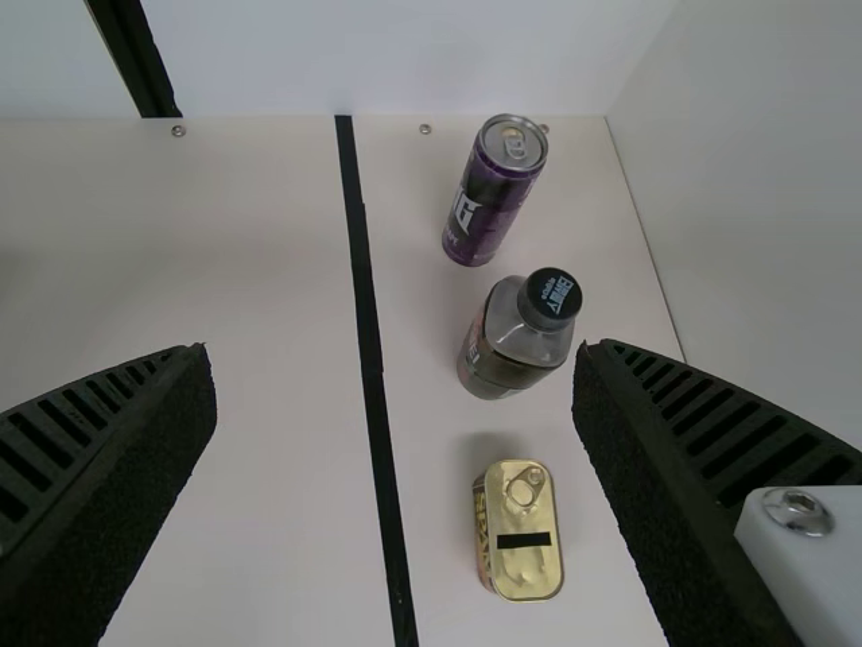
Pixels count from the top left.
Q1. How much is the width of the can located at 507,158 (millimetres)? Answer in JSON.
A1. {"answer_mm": 53}

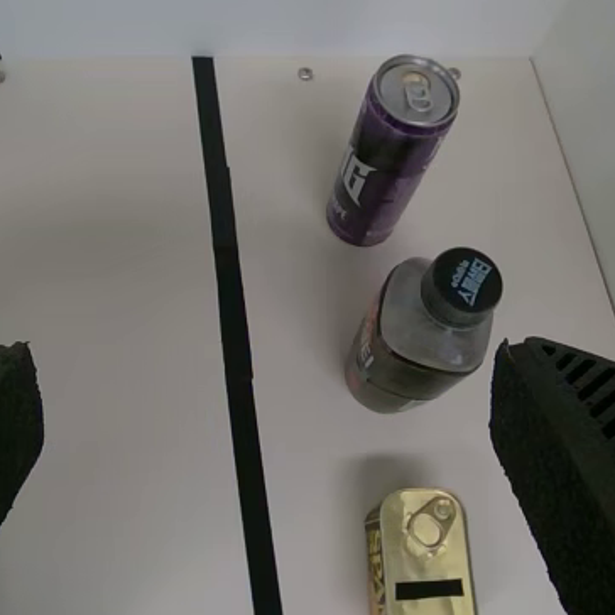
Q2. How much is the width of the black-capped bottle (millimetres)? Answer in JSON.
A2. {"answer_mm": 71}

